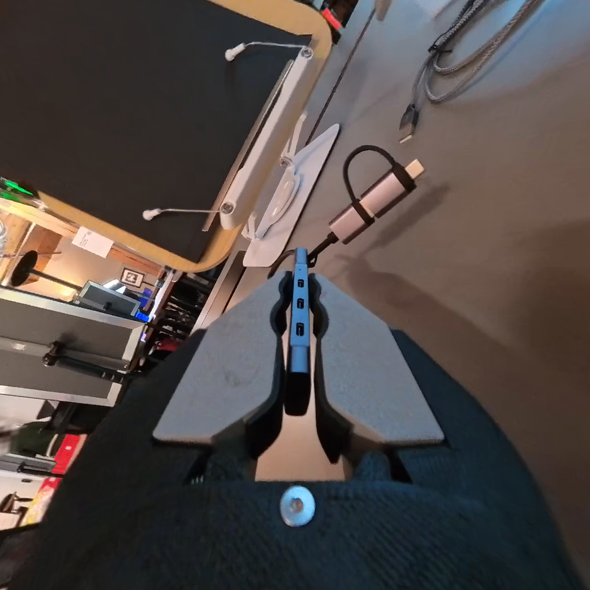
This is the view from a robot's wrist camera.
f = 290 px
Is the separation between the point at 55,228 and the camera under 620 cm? yes
